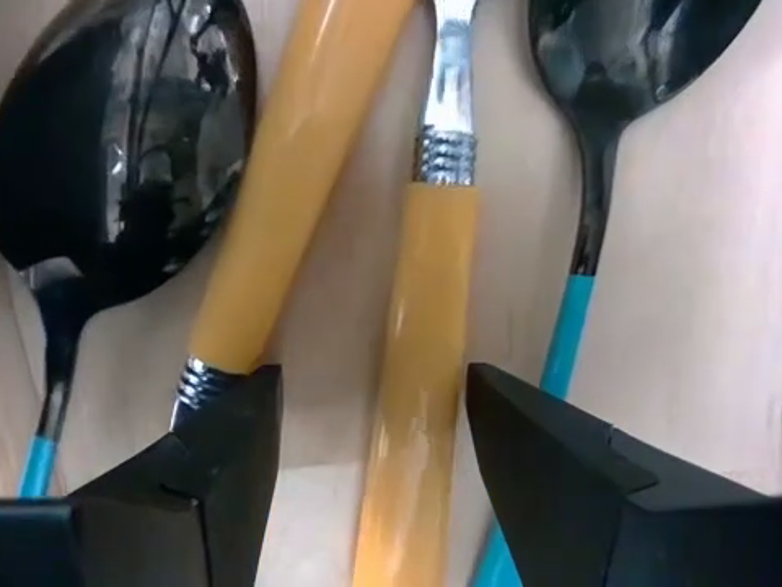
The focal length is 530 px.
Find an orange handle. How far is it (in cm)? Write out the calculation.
Position in the image: (401, 543)
Endpoints: (381, 384), (460, 391)
Size in the image = √((460 - 381)² + (391 - 384)²) = 79 px
True size ≈ 1.6 cm
Depth = focal length × true size / size in the image = 530 × 1.6 / 79 = 10.7 cm
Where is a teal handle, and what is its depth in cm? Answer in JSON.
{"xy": [39, 465], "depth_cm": 10.4}
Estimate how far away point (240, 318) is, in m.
0.100
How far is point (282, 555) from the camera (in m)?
0.118
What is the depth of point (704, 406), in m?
0.117
